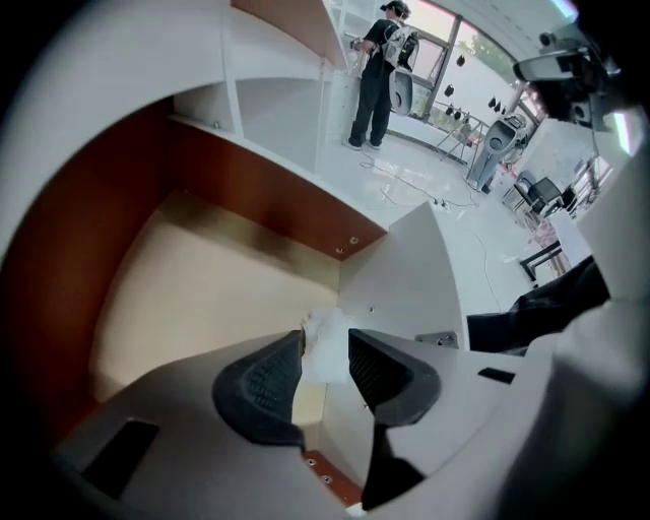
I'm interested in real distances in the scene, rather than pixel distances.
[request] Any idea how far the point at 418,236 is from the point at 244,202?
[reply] 196 millimeters.
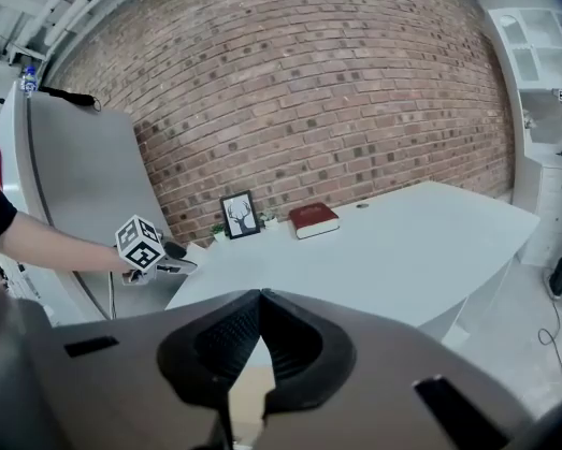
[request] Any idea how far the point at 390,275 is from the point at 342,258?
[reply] 135 millimeters.
